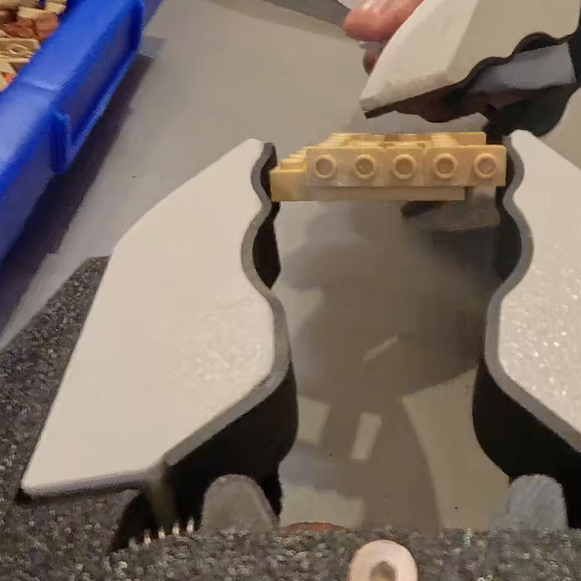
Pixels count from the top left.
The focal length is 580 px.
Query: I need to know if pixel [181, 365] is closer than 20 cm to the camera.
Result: Yes
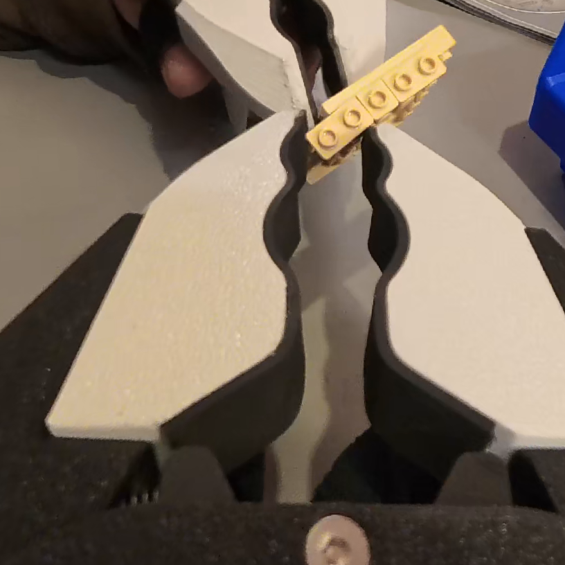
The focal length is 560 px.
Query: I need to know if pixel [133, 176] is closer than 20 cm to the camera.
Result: No
